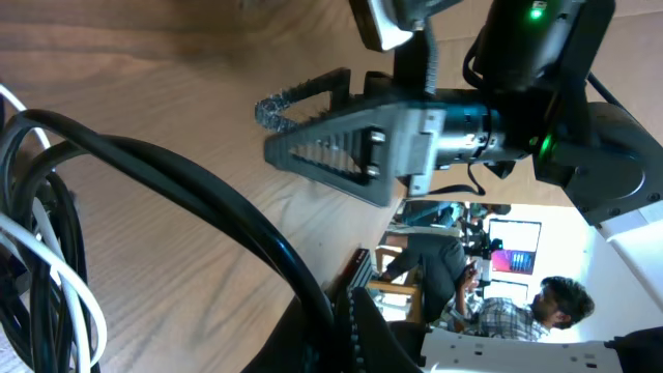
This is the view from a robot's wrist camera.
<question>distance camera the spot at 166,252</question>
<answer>26.8 cm</answer>
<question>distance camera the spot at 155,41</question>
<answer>24.9 cm</answer>
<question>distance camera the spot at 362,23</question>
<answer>21.3 cm</answer>
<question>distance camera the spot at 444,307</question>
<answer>183.6 cm</answer>
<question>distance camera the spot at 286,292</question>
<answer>43.1 cm</answer>
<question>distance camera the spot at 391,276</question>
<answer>196.3 cm</answer>
